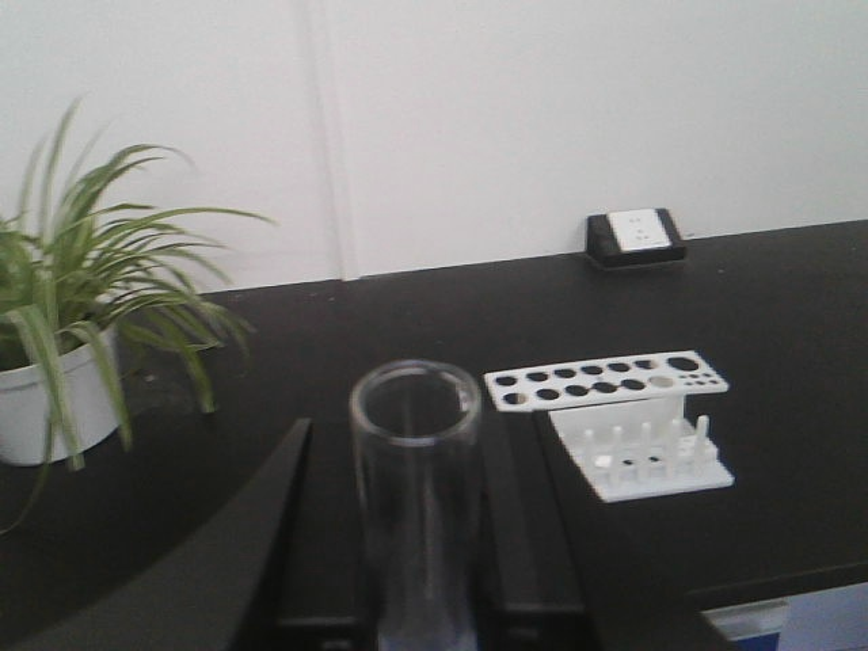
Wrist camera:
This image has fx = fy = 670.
> How much is the width of the white wall socket? Measure in centimetres. Leave out the unit.
8.6
> I need the actual distance from the potted plant seen at (91, 270) to the white wall socket seen at (638, 229), not the on-screen one. Measure in centimetres. Leave out the unit.
85.7
> Tell me the distance from the viewpoint to the potted plant. Measure in centimetres. Leave out the unit.
70.4
> How far back from the lens is the white wall socket? Measure in centimetres. Leave out the unit.
116.0
